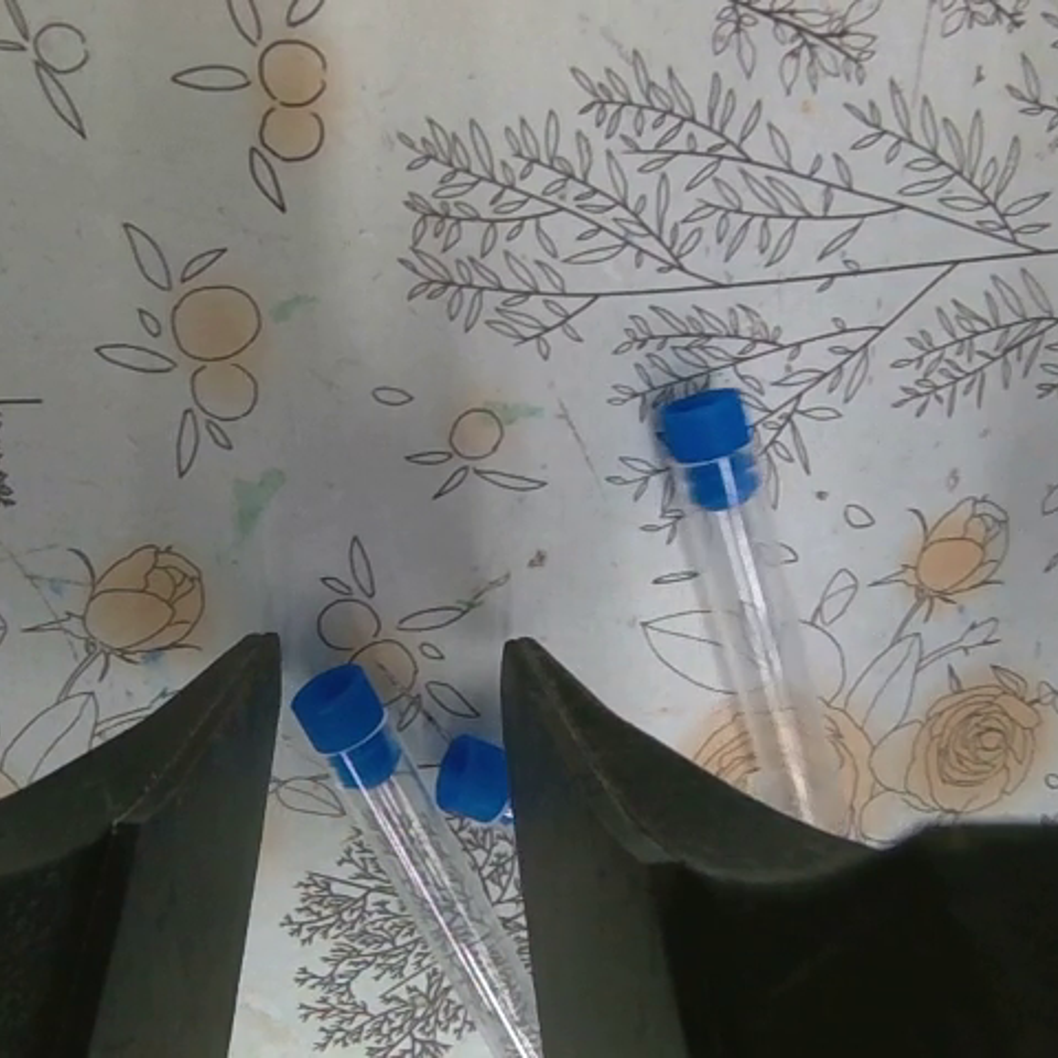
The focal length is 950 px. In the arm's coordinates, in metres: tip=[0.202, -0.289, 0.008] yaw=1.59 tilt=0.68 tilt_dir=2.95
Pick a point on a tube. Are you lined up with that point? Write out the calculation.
Tube: at (340, 706)
Going straight down, the gripper lands at: (386, 647)
Gap right in the image ≈ -0.009 m
Gap up in the image ≈ -0.006 m
Image right, in the arm's axes = (cos(yaw), sin(yaw)) = (cos(1.59), sin(1.59)) = (-0.019, 1.000)
Image up, in the arm's axes = (-sin(yaw), cos(yaw)) = (-1.000, -0.019)
Move = gap right * image right + gap up * image up = -0.009 * (-0.019, 1.000) + (-0.006) * (-1.000, -0.019) = (0.006, -0.009) m
Target = tip + move = (0.202, -0.289) + (0.006, -0.009) = (0.208, -0.298) m
Distance to move = sqrt(0.006^2 + (-0.009)^2) = 0.011 m
Lined up (within 0.02 m)? 0.011 < 0.02, so yes
